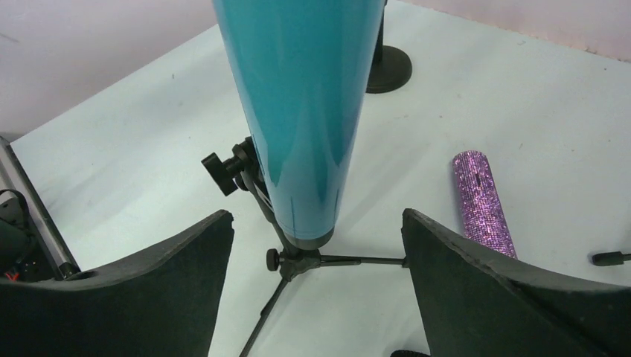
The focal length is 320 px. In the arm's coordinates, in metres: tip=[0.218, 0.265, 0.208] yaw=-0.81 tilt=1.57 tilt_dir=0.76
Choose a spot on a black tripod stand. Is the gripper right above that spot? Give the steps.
Black tripod stand: pixel (235, 174)
Going straight down, the gripper lands at: (320, 227)
Error right in the picture ≈ -0.049 m
Error up in the picture ≈ 0.038 m
Picture right, in the arm's axes = (cos(yaw), sin(yaw)) = (cos(-0.81), sin(-0.81)) = (0.689, -0.724)
Picture up, in the arm's axes = (-sin(yaw), cos(yaw)) = (0.724, 0.689)
Move = error right × picture right + error up × picture up = -0.049 × (0.689, -0.724) + 0.038 × (0.724, 0.689) = (-0.006, 0.062) m
Goal = tip + move = (0.218, 0.265) + (-0.006, 0.062) = (0.212, 0.327) m
Length of the move = √((-0.006)² + 0.062²) = 0.062 m
Lined up (within 0.02 m)? 0.062 ≥ 0.02, so no
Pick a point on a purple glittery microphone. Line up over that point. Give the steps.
Purple glittery microphone: pixel (481, 207)
Going straight down, the gripper lands at: (320, 227)
Error right in the picture ≈ 0.138 m
Error up in the picture ≈ 0.095 m
Picture right, in the arm's axes = (cos(yaw), sin(yaw)) = (cos(-0.81), sin(-0.81)) = (0.689, -0.724)
Picture up, in the arm's axes = (-sin(yaw), cos(yaw)) = (0.724, 0.689)
Move = error right × picture right + error up × picture up = 0.138 × (0.689, -0.724) + 0.095 × (0.724, 0.689) = (0.164, -0.034) m
Goal = tip + move = (0.218, 0.265) + (0.164, -0.034) = (0.382, 0.231) m
Length of the move = √(0.164² + (-0.034)²) = 0.167 m
Lined up already (within 0.02 m)? 0.167 ≥ 0.02, so no
